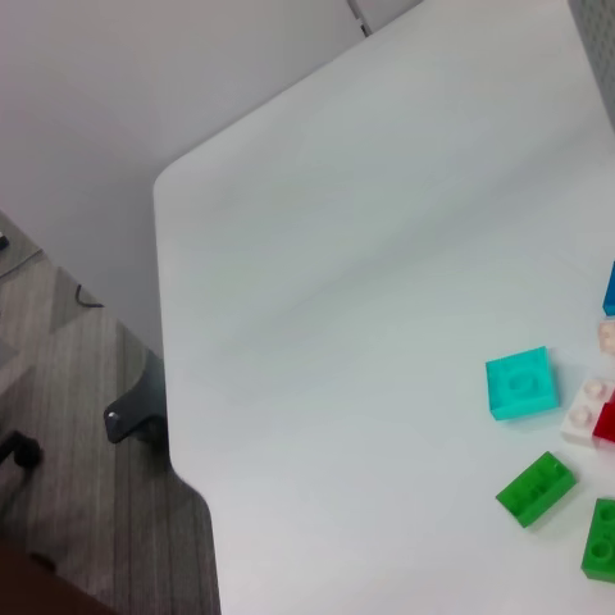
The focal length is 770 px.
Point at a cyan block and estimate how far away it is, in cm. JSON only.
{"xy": [522, 383], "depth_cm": 38.0}
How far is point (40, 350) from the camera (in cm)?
209.0
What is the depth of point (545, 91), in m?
0.534
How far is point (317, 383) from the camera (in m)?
0.460
